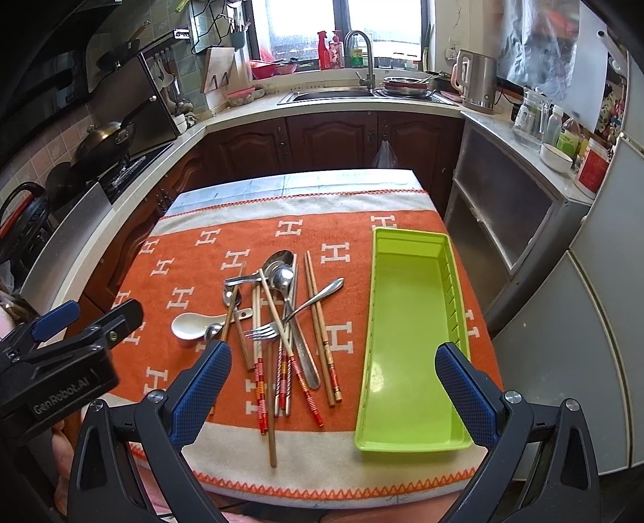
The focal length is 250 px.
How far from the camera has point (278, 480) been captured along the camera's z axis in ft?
0.65

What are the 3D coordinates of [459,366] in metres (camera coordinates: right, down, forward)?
(0.052, 0.037, 0.088)

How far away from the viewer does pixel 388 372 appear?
276mm

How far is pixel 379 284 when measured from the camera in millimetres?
358

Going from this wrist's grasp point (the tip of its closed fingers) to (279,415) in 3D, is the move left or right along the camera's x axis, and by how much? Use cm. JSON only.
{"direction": "left", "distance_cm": 6.2}

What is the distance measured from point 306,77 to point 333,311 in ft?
4.68

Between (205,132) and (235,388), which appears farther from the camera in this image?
(205,132)

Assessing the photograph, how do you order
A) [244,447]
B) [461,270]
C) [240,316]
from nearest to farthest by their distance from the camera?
[244,447], [240,316], [461,270]

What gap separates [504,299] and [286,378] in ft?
2.52

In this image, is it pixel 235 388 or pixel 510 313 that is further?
pixel 510 313

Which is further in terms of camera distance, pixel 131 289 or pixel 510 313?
pixel 510 313

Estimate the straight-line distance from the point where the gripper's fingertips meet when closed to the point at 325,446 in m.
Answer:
0.18

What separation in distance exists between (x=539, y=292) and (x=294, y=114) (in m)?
1.05

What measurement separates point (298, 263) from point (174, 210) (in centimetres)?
44.0

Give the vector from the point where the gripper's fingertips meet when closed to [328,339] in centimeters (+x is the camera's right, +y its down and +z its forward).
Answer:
(-0.6, 4.2, 17.6)

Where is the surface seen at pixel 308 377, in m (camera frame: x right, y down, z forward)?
(-0.028, 0.120, 0.278)

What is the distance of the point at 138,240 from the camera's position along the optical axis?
53.3cm

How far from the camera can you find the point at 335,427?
0.24m

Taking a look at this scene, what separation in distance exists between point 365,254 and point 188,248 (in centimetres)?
35.4

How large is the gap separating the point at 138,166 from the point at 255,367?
851 millimetres

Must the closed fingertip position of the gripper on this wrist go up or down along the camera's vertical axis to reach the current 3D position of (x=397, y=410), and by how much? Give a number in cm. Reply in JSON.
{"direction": "down", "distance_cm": 11.5}

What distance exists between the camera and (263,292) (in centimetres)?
36.4

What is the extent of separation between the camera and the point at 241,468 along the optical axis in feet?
0.67

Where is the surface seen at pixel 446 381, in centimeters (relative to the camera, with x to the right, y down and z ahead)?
(5.1, 4.7, 9.5)

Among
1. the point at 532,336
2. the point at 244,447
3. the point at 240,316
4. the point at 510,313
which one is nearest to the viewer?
the point at 244,447

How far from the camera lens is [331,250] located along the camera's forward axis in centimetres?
41.2

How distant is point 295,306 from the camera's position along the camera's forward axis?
1.129 ft
